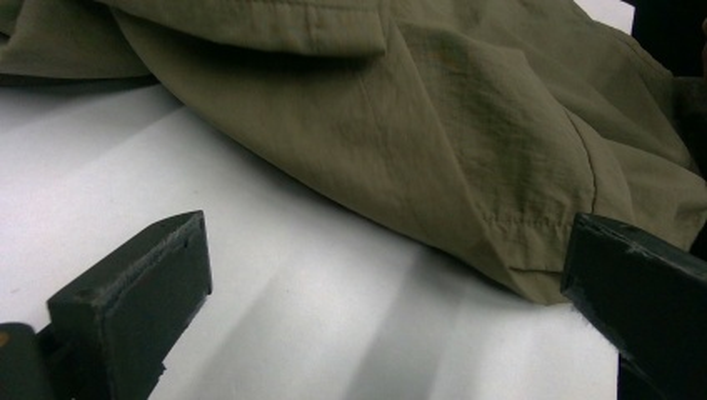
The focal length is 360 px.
The surface at (x=529, y=115) has a depth from the camera of 13.7cm.
Of the two, the surface at (x=124, y=87) and the surface at (x=474, y=180), the one nearest the camera is the surface at (x=474, y=180).
The scene depth at the surface at (x=534, y=200) is 13.1cm.
The real-world distance between the surface at (x=84, y=244) and the surface at (x=474, y=180) is approximately 14.2cm.
The image puts the surface at (x=84, y=244) at a depth of 12.1cm.
distance from the surface at (x=534, y=200) to the surface at (x=4, y=187) is roughly 18.8cm
The vector from the surface at (x=124, y=87) to the surface at (x=529, y=115) has a length of 17.5cm.
In this image, the depth of the surface at (x=4, y=187) is roughly 12.5cm.
